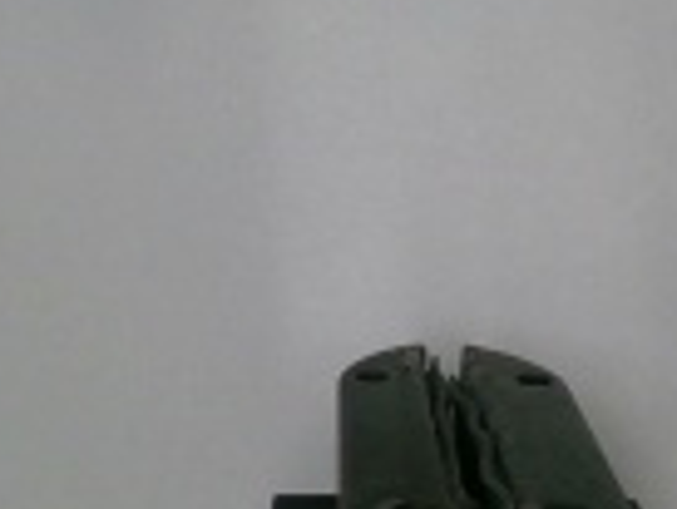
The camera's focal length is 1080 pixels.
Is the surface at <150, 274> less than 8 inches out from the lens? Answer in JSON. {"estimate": true}
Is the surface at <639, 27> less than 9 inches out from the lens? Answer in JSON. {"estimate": true}
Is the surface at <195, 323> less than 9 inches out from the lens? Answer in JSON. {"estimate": true}
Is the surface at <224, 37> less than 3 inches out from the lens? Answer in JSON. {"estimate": false}
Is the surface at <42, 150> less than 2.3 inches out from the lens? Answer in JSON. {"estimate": false}
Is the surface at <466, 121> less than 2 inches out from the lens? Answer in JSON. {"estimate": false}
